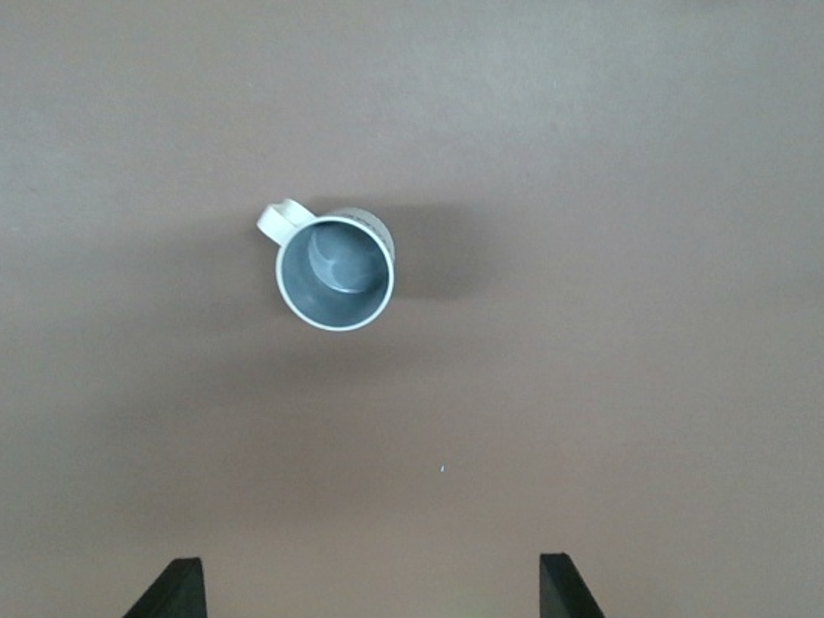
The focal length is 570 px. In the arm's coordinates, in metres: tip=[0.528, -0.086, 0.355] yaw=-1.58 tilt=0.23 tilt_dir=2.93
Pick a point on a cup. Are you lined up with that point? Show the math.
Cup: pixel (338, 254)
Spot straight below the gripper: (413, 290)
Offset right in the image ~ -0.063 m
Offset up in the image ~ 0.032 m
Image right, in the arm's axes = (cos(yaw), sin(yaw)) = (cos(-1.58), sin(-1.58)) = (-0.009, -1.000)
Image up, in the arm's axes = (-sin(yaw), cos(yaw)) = (1.000, -0.009)
Move = offset right * image right + offset up * image up = -0.063 * (-0.009, -1.000) + 0.032 * (1.000, -0.009) = (0.033, 0.063) m
New position = tip + move = (0.528, -0.086) + (0.033, 0.063) = (0.561, -0.023) m
Distance to move = sqrt(0.033**2 + 0.063**2) = 0.071 m
Lined up (within 0.02 m)? 0.071 >= 0.02, so no
